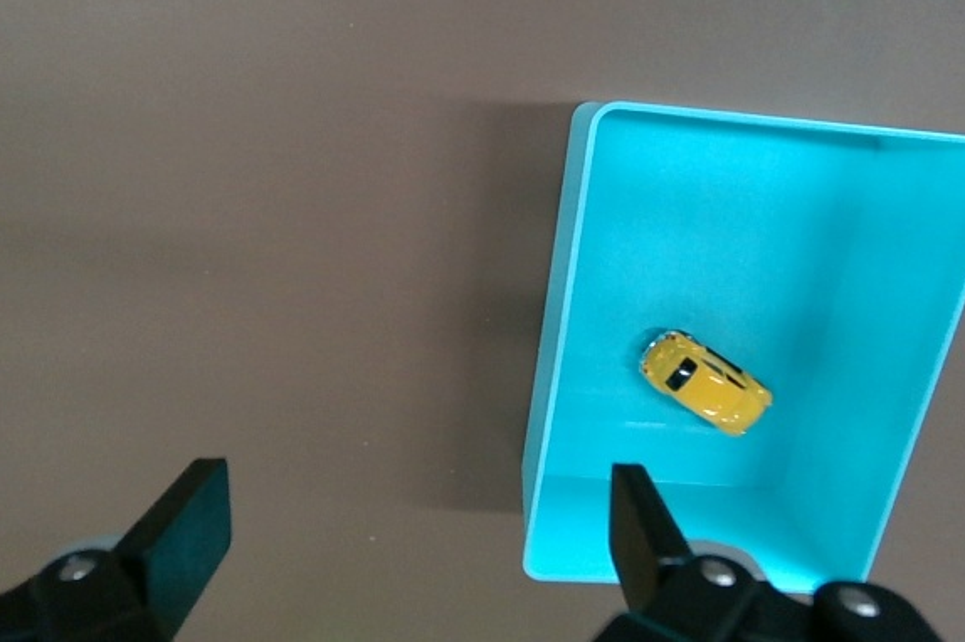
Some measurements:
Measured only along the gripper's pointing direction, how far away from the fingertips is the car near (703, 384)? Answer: 30.2cm.
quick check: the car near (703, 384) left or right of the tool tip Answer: Right.
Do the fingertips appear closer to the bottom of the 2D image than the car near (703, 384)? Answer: Yes.
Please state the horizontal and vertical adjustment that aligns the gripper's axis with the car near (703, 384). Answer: 18.6cm to the right and 8.0cm down.
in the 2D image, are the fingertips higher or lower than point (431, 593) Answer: Higher.
